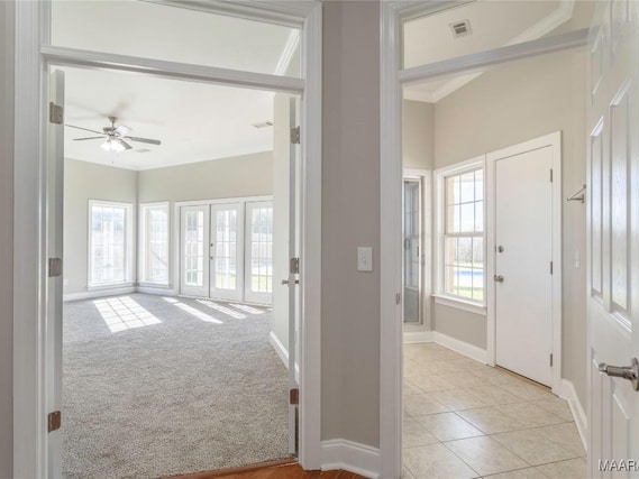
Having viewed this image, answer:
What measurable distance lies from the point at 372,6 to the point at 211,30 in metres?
1.51

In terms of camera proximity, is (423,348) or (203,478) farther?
(423,348)

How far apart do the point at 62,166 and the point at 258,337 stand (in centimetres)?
346

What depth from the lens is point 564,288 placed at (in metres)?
3.07

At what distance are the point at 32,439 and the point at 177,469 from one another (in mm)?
724

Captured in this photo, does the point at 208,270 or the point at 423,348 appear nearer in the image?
the point at 423,348

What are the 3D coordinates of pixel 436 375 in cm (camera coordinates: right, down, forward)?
(109, 127, 356)

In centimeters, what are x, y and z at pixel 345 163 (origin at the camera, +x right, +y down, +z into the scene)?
(14, -41, 206)

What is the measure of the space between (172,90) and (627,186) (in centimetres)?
455

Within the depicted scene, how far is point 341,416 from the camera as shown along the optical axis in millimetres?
2054

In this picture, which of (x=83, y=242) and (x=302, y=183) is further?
(x=83, y=242)

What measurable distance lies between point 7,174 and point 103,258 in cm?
717

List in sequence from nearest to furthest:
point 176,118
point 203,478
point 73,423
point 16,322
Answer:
point 16,322
point 203,478
point 73,423
point 176,118

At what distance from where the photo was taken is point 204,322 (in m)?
5.63

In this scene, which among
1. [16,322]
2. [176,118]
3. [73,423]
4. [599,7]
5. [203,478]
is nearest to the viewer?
[599,7]

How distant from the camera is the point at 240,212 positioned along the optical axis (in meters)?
7.37

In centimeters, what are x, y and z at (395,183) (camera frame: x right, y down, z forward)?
(39, -29, 195)

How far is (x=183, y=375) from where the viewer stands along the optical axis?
3.46 metres

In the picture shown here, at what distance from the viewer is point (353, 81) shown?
80.5 inches

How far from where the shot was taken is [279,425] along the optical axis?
252 centimetres

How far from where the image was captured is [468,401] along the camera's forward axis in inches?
118

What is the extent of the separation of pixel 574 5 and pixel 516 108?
0.89 metres

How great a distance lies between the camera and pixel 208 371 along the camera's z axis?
357 centimetres
